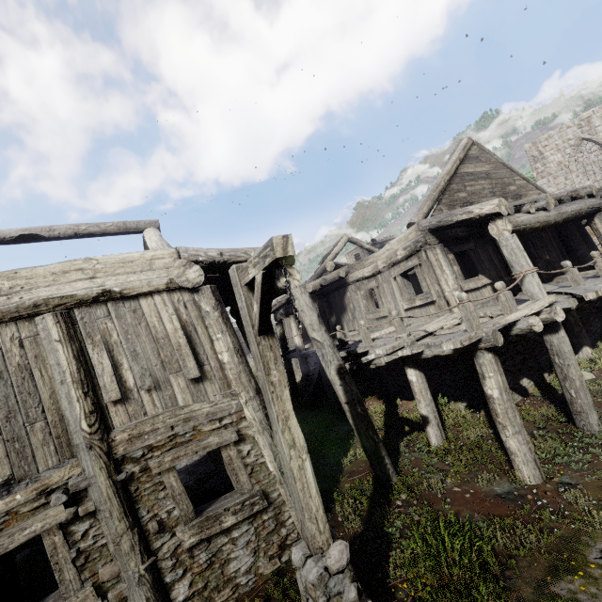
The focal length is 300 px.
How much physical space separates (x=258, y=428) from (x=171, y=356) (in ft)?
6.63

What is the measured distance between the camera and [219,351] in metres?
5.62

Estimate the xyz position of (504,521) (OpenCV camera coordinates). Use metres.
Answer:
(3.15, 3.42, 4.66)

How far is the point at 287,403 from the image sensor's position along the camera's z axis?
12.1ft

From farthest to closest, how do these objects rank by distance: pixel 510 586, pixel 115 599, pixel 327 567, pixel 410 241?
1. pixel 410 241
2. pixel 115 599
3. pixel 510 586
4. pixel 327 567

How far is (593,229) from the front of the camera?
922cm

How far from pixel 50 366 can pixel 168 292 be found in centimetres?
204

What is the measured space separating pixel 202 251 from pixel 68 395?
3.18 metres

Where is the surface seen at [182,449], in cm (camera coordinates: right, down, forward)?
(-192, 241, 490)

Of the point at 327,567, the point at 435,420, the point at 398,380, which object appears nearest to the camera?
the point at 327,567

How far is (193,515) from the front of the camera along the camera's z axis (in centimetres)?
479

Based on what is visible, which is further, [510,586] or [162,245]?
[162,245]

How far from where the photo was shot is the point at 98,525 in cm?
429

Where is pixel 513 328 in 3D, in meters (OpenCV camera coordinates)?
(4.28, 0.56, 6.08)

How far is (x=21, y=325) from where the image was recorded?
4.55 m

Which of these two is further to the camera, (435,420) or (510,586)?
(435,420)

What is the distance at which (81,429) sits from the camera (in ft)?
14.5

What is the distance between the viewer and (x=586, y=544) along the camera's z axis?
3998 mm

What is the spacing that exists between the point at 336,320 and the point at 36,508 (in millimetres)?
12334

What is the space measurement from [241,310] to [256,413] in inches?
101

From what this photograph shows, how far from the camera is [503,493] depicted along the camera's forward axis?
5.36m

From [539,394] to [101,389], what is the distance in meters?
11.0

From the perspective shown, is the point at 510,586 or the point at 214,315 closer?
the point at 510,586
